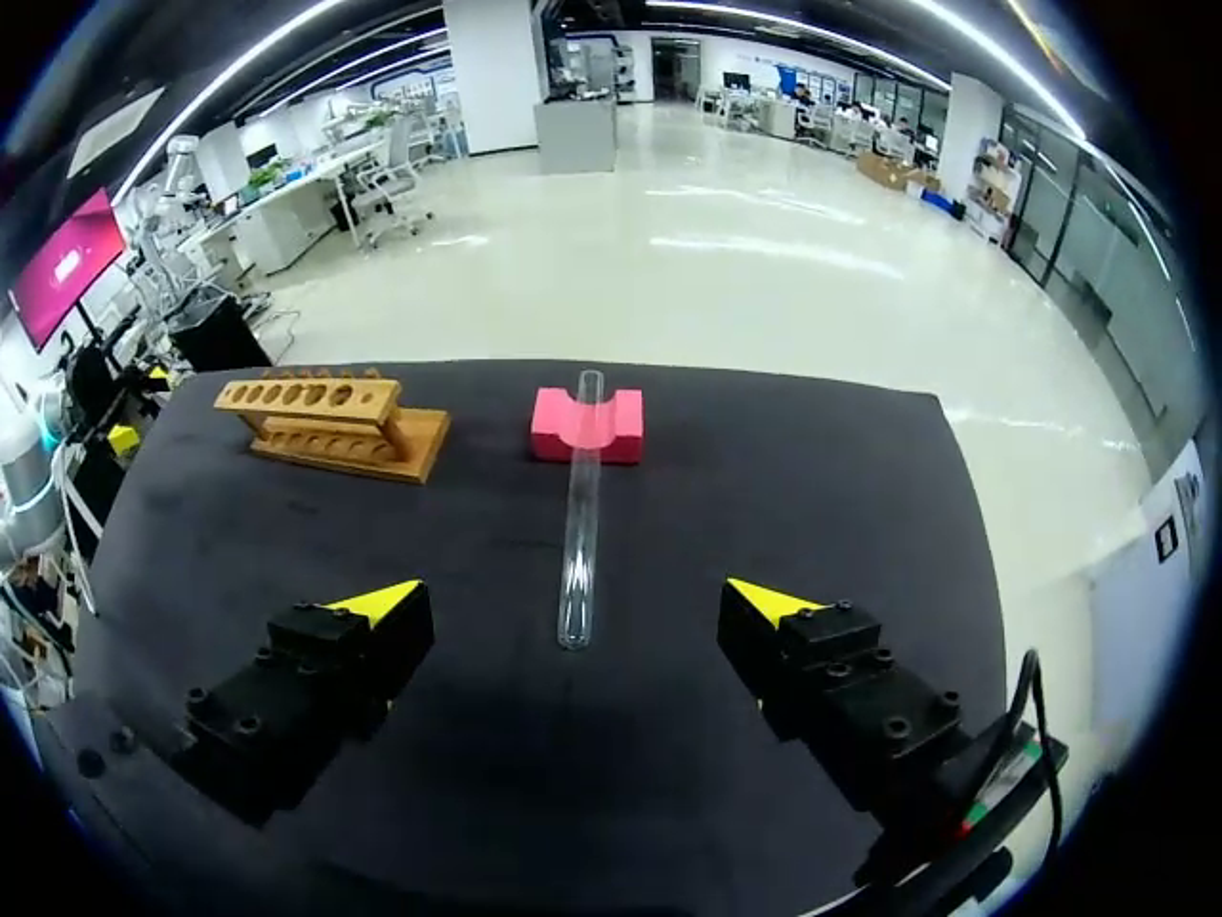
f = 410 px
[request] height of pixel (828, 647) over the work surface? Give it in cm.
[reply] 18.1
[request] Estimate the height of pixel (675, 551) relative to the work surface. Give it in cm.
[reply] 0.0
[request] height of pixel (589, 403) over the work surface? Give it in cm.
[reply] 2.8
